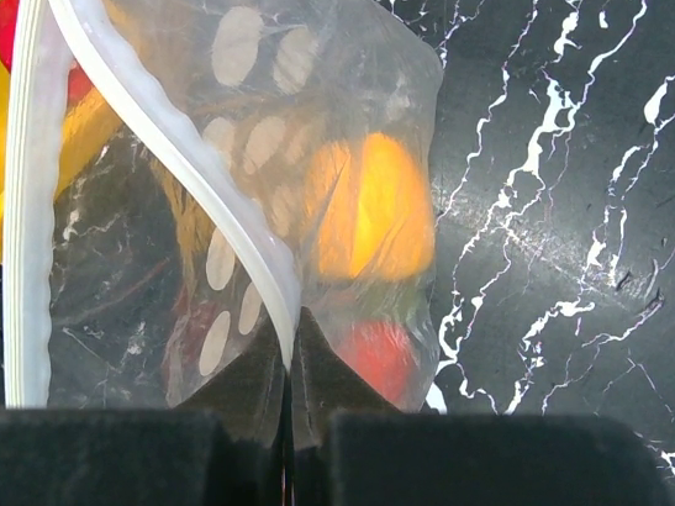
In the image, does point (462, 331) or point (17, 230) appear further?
point (462, 331)

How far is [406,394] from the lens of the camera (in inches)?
13.47

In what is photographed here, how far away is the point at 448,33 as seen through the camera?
373 mm

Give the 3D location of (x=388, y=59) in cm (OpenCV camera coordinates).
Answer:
(3.4, -13.1, 36.5)

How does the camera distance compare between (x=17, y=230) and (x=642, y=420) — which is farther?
(x=642, y=420)

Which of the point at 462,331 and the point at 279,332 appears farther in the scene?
the point at 462,331

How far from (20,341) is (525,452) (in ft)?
0.509

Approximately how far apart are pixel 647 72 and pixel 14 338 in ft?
1.254

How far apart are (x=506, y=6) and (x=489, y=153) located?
3.96 inches

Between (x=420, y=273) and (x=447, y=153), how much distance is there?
0.085m

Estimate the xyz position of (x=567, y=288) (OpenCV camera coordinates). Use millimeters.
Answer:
(147, 23, 356)

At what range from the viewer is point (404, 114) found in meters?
0.359

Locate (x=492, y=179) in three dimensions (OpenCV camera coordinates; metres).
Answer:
(0.103, -0.049, 0.365)

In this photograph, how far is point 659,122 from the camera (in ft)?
1.151

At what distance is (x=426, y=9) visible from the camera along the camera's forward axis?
1.233 feet

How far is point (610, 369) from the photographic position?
13.80 inches

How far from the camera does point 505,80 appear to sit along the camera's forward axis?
36.6 centimetres

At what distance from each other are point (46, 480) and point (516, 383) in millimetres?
361

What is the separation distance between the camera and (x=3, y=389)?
42.1 centimetres

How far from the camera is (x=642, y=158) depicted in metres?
0.352

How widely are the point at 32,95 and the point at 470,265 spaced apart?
11.72 inches
